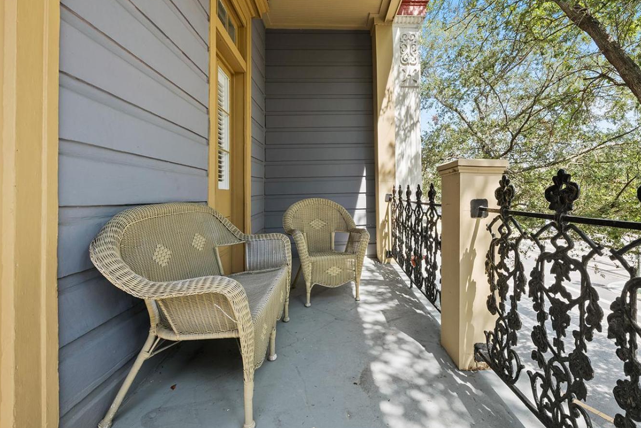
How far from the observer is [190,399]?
4.59 ft

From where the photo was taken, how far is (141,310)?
1.55 m

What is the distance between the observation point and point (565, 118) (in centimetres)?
476

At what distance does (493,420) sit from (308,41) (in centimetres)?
418

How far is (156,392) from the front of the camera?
144 centimetres

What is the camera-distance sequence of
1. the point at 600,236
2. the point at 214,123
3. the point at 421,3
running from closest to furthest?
the point at 214,123 < the point at 421,3 < the point at 600,236

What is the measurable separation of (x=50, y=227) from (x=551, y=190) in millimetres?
1590

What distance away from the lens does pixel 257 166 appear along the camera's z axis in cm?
359

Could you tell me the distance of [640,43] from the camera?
3.30 m

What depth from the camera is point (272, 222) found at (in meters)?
4.00

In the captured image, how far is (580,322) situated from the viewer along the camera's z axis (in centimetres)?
93

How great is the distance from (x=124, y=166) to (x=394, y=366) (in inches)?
61.3

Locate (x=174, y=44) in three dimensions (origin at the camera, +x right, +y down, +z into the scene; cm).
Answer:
(-80, -94, 171)

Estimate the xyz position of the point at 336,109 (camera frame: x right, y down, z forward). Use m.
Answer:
(0.22, -1.36, 3.92)

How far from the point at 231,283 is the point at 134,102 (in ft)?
3.00

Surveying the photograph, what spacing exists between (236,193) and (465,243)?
2266mm

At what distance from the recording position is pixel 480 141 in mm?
6603

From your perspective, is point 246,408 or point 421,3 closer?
point 246,408

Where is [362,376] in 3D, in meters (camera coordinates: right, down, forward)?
(0.21, 0.78, 1.51)

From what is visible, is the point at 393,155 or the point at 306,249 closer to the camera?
the point at 306,249

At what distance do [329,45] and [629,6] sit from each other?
3.45m

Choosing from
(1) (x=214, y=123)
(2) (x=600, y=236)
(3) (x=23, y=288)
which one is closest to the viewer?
(3) (x=23, y=288)

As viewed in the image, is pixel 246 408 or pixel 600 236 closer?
pixel 246 408
